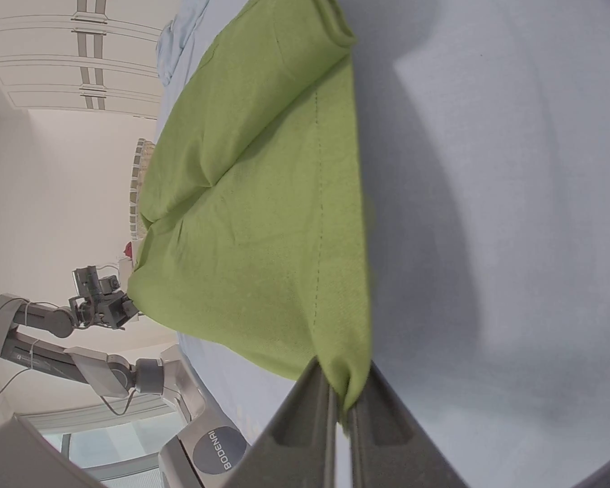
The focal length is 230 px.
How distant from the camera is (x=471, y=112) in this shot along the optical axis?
52 mm

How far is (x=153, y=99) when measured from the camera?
1693 mm

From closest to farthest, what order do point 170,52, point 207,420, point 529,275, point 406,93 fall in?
point 529,275 < point 406,93 < point 207,420 < point 170,52

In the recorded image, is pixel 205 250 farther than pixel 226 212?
Yes

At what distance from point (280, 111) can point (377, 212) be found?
77mm

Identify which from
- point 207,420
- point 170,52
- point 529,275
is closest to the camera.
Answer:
point 529,275

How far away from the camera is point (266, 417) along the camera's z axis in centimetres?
17.0

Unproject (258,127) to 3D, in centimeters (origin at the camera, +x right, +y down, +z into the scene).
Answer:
(-2.7, -6.5, 12.4)

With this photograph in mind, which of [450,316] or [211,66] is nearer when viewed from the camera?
[450,316]

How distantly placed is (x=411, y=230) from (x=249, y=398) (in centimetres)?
20.6

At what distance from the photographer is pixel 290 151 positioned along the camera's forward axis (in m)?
0.109

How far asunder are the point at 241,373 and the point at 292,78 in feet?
0.730

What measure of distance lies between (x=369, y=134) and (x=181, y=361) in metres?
0.590

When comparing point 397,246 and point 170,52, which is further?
point 170,52

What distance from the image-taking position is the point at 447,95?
0.186ft

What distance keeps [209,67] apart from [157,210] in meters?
0.203

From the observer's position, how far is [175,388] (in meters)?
0.442

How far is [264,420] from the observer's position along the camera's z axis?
0.173 meters

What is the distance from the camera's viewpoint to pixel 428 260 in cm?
6.7

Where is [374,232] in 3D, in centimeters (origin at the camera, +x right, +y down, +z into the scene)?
(2.5, -0.4, 8.2)

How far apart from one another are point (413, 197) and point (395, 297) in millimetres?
35

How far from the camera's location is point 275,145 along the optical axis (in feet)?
0.393

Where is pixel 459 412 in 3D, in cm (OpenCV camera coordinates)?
(4.9, 5.7, 5.7)
